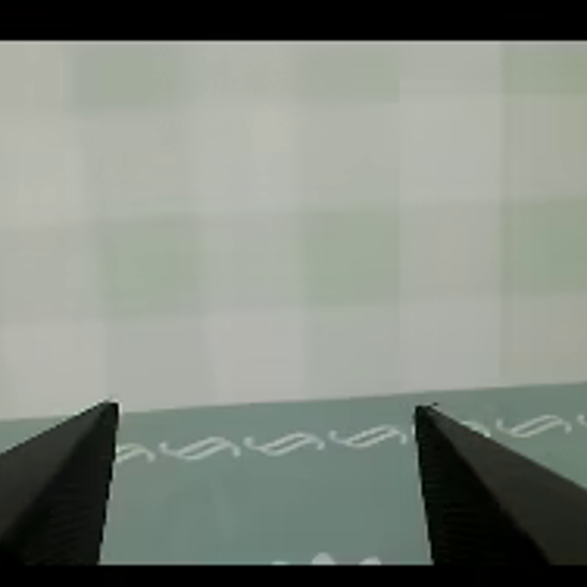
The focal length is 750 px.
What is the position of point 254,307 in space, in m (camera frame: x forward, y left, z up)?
(0.302, 0.016, -0.006)

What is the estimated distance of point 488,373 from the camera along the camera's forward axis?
31.6 centimetres

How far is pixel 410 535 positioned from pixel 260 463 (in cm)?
7.5

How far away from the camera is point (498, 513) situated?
0.087 metres

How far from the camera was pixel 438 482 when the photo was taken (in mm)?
110

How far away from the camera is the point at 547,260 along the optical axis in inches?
12.12

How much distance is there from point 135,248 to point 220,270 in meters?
0.034

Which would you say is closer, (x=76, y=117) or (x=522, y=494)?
(x=522, y=494)

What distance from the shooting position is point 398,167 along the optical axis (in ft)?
0.965

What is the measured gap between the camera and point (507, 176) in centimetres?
29.9

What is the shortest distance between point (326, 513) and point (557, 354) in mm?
119

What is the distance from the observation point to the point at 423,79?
288mm

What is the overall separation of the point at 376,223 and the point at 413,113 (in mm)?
44

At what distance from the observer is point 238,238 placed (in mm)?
295

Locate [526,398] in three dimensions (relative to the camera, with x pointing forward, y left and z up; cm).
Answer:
(32.0, -9.9, -4.5)

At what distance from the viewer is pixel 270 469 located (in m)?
0.317

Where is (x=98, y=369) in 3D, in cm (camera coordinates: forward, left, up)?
(30.1, 7.9, -3.1)

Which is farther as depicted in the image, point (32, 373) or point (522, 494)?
point (32, 373)

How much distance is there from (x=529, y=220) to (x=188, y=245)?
0.446 feet

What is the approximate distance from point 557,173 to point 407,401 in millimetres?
110
